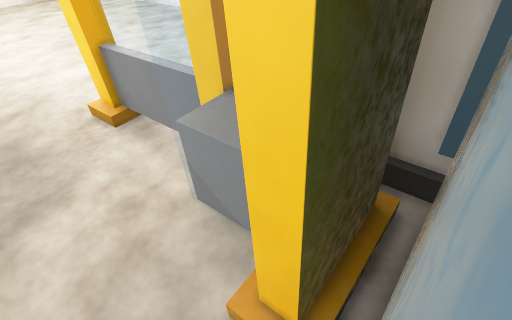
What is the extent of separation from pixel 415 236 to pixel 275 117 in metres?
0.933

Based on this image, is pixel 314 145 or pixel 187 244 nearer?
pixel 314 145

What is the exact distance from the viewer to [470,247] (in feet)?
0.219

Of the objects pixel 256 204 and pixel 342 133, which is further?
pixel 256 204

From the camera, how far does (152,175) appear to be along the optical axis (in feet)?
4.733

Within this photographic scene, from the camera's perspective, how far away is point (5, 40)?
3533mm

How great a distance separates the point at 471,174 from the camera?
140mm

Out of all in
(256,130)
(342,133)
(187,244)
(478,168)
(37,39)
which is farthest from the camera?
(37,39)

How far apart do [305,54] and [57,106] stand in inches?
90.51

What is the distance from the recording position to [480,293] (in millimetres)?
44

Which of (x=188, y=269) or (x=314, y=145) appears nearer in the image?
(x=314, y=145)

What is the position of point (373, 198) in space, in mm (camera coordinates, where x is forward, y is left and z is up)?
(1036, -413, -135)

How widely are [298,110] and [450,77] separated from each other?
0.841m

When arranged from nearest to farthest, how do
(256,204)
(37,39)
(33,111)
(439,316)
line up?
(439,316)
(256,204)
(33,111)
(37,39)

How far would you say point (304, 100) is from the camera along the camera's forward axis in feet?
1.207

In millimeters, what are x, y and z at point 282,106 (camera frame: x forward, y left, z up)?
(397, -36, 72)

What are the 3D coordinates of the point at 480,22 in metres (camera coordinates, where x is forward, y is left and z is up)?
(0.840, -0.639, 0.392)

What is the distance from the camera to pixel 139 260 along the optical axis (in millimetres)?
1079

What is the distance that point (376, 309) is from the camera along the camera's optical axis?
0.894 m

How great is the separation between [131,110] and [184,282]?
1241 mm

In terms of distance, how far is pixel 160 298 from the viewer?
0.964 m

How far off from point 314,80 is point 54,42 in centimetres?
398.9

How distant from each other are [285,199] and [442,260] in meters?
0.405
